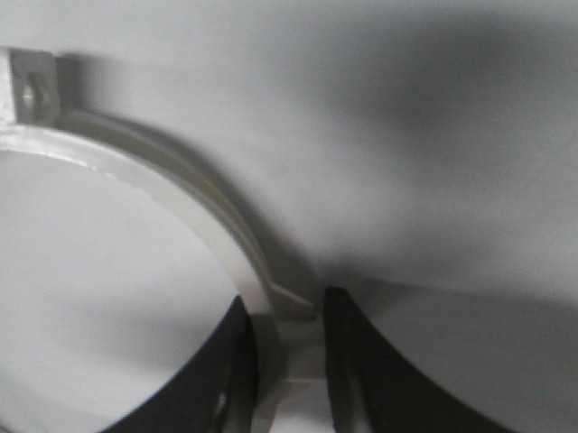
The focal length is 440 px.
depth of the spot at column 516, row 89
Its depth is about 106 mm.
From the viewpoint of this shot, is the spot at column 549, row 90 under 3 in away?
Nope.
